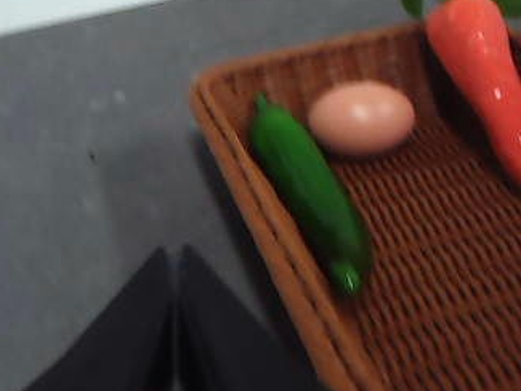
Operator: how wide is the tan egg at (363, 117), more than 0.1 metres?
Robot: no
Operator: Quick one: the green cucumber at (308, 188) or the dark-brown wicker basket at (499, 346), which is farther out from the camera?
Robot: That would be the green cucumber.
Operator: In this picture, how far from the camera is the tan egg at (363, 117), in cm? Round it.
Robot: The tan egg at (363, 117) sits about 40 centimetres away.
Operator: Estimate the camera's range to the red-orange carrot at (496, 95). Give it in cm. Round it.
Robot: 39 centimetres or so.
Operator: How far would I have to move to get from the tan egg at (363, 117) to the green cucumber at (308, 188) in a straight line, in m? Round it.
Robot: Best guess: 0.07 metres.
